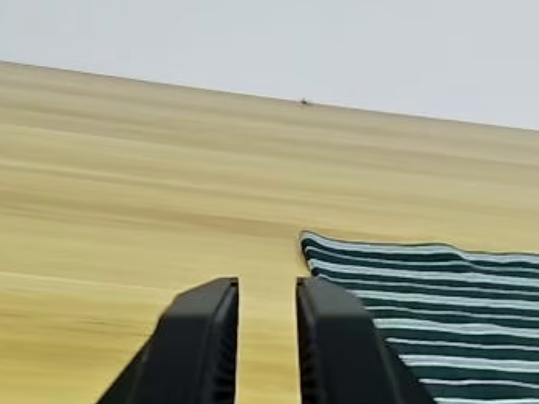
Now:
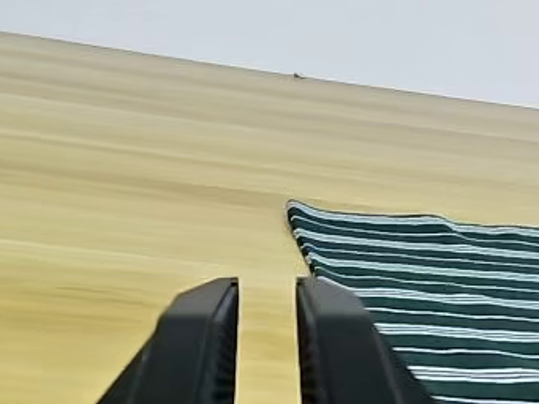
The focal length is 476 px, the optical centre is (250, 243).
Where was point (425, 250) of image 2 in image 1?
[437, 279]
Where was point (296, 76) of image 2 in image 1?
[303, 103]
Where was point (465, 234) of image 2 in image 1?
[475, 262]
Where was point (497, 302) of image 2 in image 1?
[508, 331]
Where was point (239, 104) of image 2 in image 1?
[250, 133]
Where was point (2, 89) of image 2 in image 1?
[23, 122]
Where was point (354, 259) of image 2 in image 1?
[368, 289]
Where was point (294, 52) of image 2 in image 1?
[302, 80]
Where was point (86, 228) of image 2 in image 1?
[109, 261]
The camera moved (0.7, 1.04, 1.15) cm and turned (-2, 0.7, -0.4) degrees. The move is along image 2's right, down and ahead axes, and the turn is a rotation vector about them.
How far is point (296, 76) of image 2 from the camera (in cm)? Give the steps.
Same point in image 1: (303, 103)
Lens distortion: small
Corrected for the turn = (303, 103) rotated by (2, -0.7, 0.4) degrees = (299, 85)
Parallax in y = 85 - 76 = 9 px, too small to triangulate
Depth by eye ~ 76.3 cm
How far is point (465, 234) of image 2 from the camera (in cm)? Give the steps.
Same point in image 1: (475, 262)
Lens distortion: small
Corrected for the turn = (475, 262) rotated by (2, -0.7, 0.4) degrees = (468, 247)
Parallax in y = 247 - 234 = 13 px
Pixels from centre = 247 - 243 = 4 px
Depth = (focal length * move down - pixels from centre * move ahead) / parallax = (476 * 1.04 - 4 * 1.15) / 13 = (495.04 - 4.6) / 13 = 490.44 / 13 = 37.7 cm
